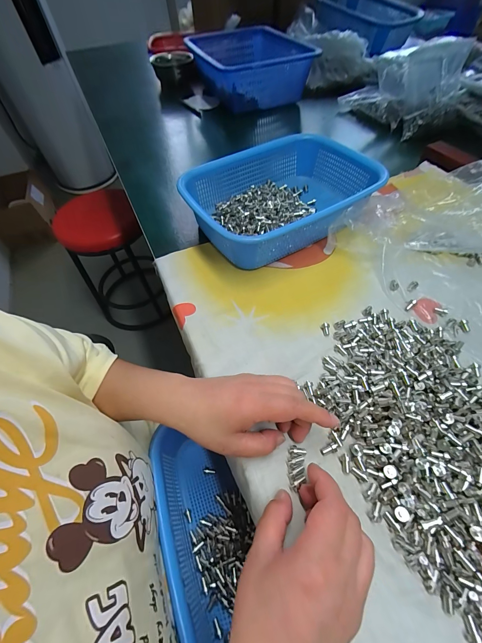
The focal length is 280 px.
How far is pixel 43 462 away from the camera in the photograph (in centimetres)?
19.6

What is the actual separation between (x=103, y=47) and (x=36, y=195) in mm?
942

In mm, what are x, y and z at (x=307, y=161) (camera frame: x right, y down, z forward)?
(122, -293, 514)

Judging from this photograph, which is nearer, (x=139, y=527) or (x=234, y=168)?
(x=139, y=527)

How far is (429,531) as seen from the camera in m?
0.22

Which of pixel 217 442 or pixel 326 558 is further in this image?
pixel 217 442

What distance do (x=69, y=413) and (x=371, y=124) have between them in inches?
32.86

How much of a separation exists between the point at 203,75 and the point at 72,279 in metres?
1.74

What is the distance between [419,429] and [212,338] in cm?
23.4

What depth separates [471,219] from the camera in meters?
0.39

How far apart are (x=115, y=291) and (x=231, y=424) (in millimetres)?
1430

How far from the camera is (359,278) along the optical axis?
15.42 inches

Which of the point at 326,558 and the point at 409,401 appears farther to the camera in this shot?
the point at 409,401

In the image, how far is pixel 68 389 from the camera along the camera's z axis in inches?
9.46

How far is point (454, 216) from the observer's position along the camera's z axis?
1.317 feet

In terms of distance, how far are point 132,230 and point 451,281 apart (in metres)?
0.91

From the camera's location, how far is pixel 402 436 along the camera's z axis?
0.26 metres

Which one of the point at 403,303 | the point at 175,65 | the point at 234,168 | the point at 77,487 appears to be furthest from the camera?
the point at 175,65

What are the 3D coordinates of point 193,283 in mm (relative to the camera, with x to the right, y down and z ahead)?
(-68, -54, 399)

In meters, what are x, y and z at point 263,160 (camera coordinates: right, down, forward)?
(0.039, -0.279, 0.488)

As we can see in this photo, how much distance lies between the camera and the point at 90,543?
0.631 ft

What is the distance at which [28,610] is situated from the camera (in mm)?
156

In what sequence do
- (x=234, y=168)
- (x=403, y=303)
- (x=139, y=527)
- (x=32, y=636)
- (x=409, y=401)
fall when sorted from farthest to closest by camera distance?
(x=234, y=168) → (x=403, y=303) → (x=409, y=401) → (x=139, y=527) → (x=32, y=636)
